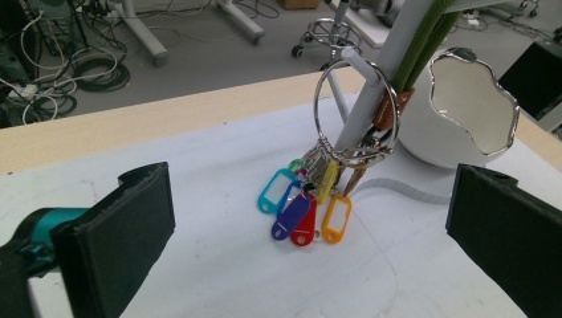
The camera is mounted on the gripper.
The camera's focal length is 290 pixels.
<question>The surface at (269, 122) closer than the surface at (442, 25)? (Y/N)</question>
<answer>N</answer>
<question>How far back from the lens is the surface at (553, 145), in millimetres? No need to be exact. Don't use digits.</question>
<answer>four hundred sixty-five millimetres</answer>
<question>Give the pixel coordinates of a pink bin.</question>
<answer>no pink bin in this image</answer>
<question>From where this photo was taken, how far away is the white stand near (377, 86), in millimetres? No need to be exact. Don't use digits.</question>
<answer>two hundred one millimetres</answer>
